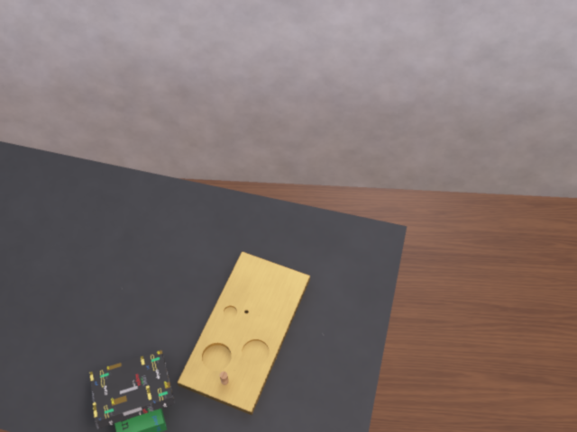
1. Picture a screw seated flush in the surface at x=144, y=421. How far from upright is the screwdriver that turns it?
roughly 0°
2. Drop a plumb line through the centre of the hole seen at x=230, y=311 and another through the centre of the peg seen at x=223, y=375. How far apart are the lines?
roughly 8 cm
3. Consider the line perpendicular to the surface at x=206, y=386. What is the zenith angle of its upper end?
roughly 0°
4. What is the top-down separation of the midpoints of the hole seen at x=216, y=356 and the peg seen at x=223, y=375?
roughly 3 cm
